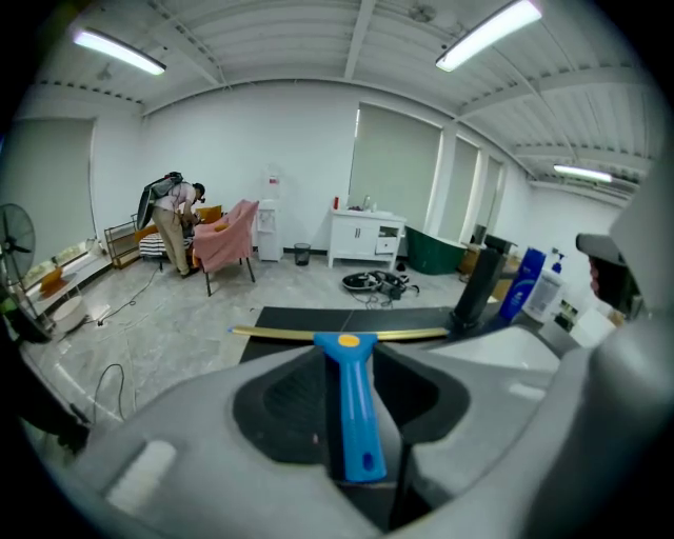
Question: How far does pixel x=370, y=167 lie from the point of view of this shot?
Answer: 2.21 m

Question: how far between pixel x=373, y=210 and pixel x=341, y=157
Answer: 0.92 m

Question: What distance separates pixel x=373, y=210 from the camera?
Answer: 2.33 m

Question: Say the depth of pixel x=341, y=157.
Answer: 2.04 m

